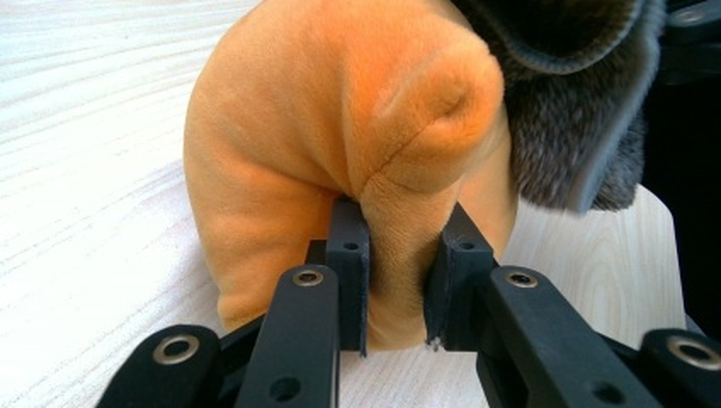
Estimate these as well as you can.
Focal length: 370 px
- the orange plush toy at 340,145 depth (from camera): 0.080 m.
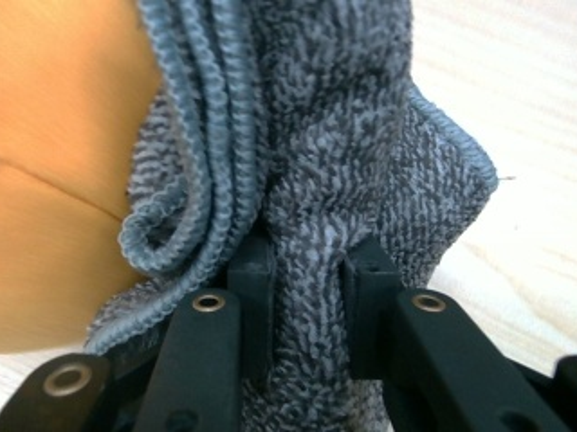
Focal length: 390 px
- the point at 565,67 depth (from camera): 0.216 m.
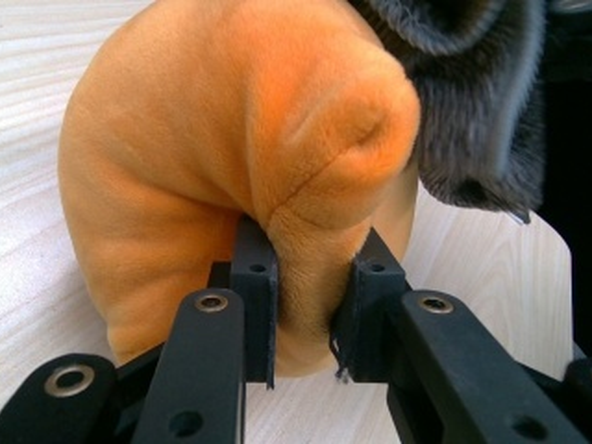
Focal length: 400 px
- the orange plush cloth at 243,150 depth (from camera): 0.078 m.
